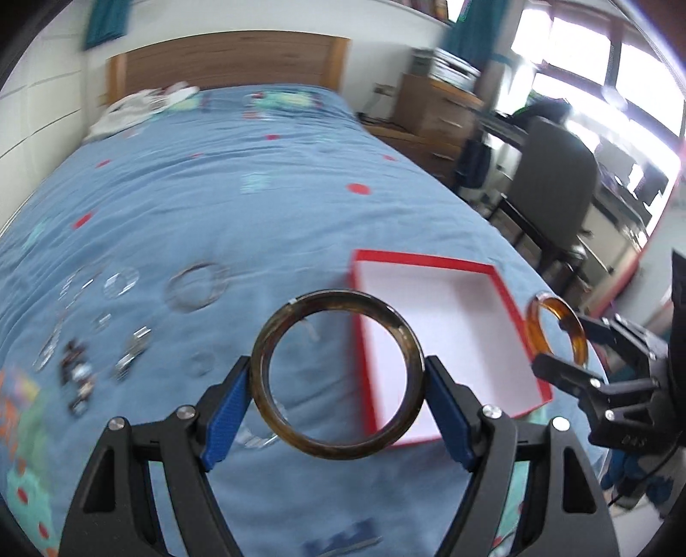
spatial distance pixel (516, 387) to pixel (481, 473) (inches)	10.5
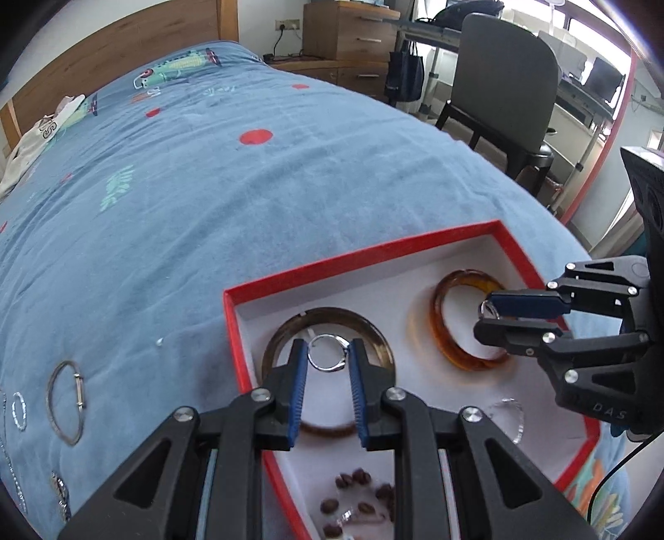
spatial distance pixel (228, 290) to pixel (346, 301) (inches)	2.9
